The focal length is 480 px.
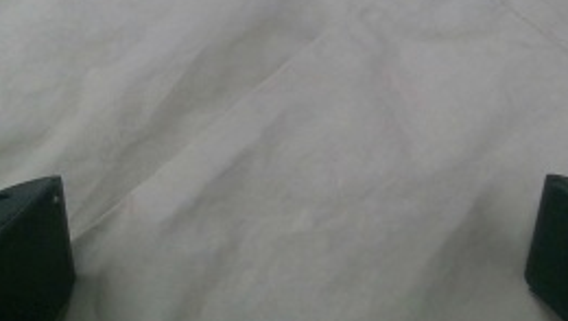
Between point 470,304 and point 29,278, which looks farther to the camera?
point 470,304

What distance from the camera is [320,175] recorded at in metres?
0.103

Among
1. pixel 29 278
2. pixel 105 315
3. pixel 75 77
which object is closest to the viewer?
pixel 29 278

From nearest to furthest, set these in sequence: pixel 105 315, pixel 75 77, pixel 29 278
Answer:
1. pixel 29 278
2. pixel 105 315
3. pixel 75 77

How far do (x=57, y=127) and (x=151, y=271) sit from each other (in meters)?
0.041

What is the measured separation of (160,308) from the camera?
88 mm

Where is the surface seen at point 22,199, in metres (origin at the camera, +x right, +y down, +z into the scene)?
(-0.038, 0.006, 0.067)

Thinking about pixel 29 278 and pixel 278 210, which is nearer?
pixel 29 278

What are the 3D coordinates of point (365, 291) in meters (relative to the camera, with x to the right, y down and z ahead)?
(0.016, 0.025, 0.093)

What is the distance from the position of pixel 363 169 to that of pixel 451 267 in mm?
26

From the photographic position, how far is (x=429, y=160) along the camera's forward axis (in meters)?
0.107

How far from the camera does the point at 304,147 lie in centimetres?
10.6

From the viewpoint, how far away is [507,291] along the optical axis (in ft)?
0.312

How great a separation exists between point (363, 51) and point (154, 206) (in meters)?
0.063

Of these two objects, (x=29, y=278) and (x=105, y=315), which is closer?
(x=29, y=278)

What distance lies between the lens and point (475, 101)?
11.5 cm

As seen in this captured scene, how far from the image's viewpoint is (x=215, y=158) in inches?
4.07

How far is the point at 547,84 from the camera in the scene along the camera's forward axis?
119 mm

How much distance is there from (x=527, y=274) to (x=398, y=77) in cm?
5.1

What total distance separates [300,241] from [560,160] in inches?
2.44

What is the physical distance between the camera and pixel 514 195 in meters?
0.105

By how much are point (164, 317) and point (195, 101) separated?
49 millimetres

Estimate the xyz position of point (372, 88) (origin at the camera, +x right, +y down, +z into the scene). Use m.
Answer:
(0.021, -0.017, 0.114)
